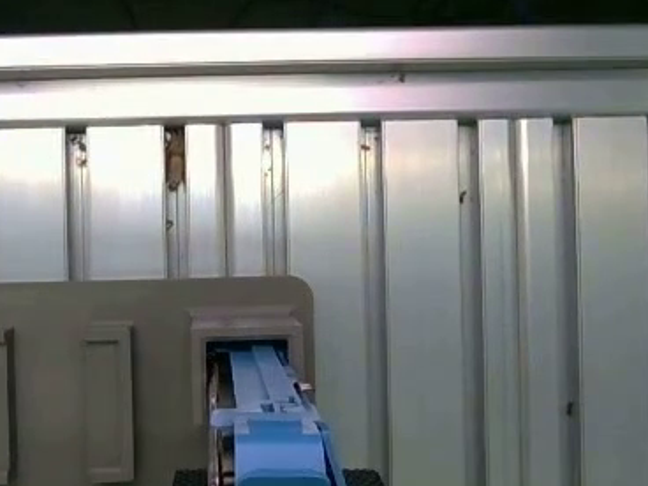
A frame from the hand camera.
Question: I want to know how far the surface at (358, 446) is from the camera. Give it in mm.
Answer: 288 mm

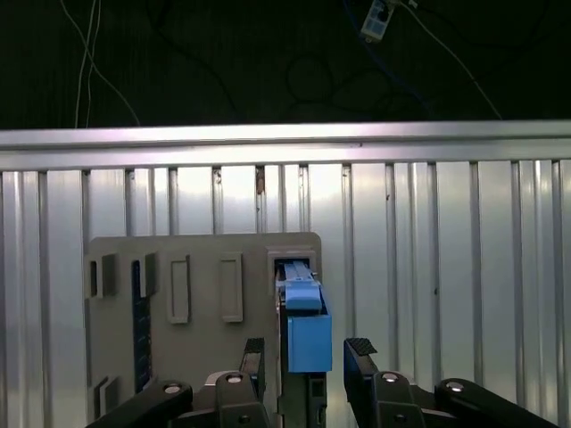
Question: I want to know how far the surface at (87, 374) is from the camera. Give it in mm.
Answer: 320 mm

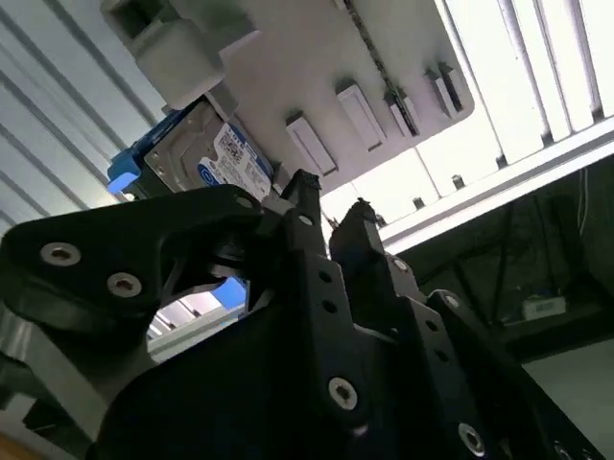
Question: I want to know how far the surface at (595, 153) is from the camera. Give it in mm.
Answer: 327 mm

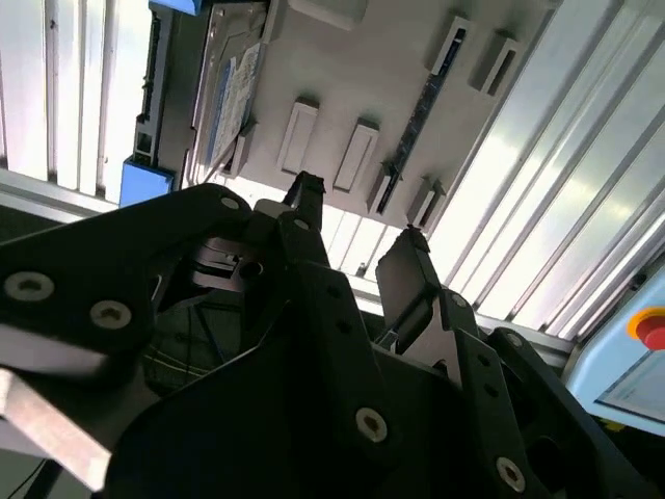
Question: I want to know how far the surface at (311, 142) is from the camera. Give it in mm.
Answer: 313 mm

